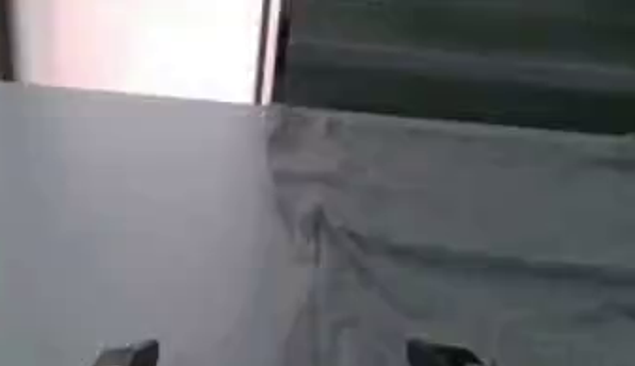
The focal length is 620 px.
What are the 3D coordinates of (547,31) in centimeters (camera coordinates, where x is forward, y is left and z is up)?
(135.1, -47.0, 31.3)

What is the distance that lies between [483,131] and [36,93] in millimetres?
372

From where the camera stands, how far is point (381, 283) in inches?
12.07

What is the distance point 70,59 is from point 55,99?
1238 mm

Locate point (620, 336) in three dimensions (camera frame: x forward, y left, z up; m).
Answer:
(0.296, -0.136, -0.070)

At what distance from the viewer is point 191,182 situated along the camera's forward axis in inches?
14.98

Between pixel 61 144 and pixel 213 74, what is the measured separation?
126.3cm

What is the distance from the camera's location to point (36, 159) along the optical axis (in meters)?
0.378

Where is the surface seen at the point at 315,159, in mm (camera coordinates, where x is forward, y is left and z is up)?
(437, 3, 16)

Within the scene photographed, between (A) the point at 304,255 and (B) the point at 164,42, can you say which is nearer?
(A) the point at 304,255

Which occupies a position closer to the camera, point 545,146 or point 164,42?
point 545,146

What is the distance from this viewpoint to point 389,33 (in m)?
1.175

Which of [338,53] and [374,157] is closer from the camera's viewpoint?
[374,157]

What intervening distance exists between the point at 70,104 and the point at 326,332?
1.041 feet

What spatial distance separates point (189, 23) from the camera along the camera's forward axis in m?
1.578

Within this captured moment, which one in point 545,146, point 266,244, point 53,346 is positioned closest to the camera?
point 53,346

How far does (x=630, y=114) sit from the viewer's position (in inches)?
60.34

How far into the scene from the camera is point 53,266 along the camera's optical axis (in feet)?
0.914

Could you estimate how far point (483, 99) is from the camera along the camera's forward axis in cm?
147.9

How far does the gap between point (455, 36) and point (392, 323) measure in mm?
1004

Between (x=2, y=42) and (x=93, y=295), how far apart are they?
1.553m

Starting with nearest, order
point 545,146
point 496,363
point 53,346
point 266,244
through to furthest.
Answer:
point 53,346 → point 496,363 → point 266,244 → point 545,146

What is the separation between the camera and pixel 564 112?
151.5 cm
